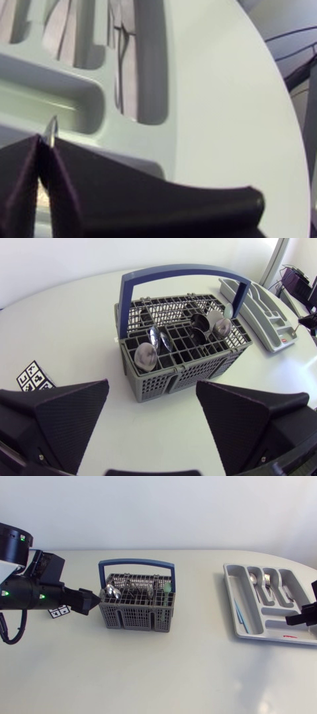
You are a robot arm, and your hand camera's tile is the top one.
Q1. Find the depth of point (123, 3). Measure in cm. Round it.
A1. I'd estimate 35 cm.

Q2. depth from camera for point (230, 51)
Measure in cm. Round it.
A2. I'd say 47 cm.

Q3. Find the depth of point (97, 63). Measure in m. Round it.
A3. It's 0.25 m away.

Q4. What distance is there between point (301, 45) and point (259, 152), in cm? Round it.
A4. It's about 77 cm.

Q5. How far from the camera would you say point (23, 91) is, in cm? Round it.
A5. Maybe 23 cm.

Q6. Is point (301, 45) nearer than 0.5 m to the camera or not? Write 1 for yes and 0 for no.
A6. 0

